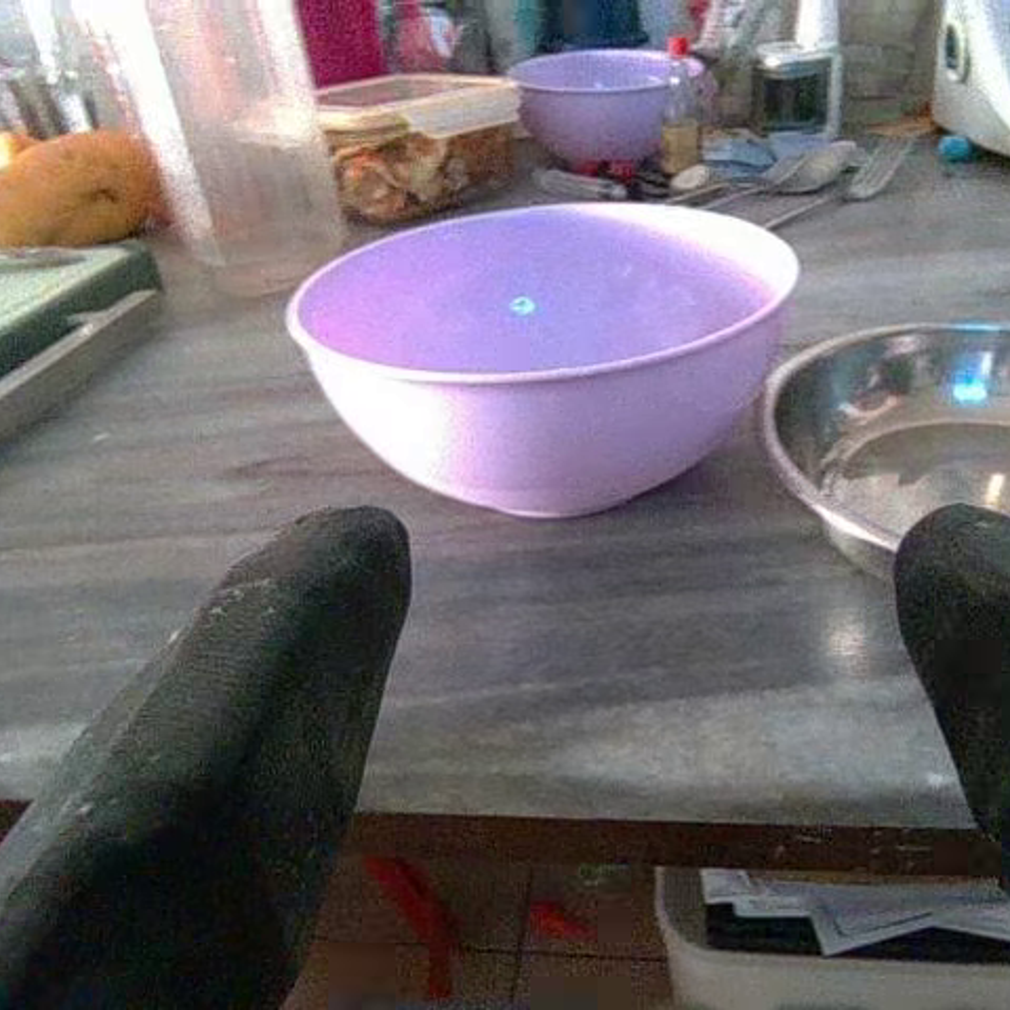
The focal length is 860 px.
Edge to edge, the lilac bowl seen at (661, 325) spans 11 centimeters.
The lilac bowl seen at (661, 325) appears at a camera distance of 28 centimeters.
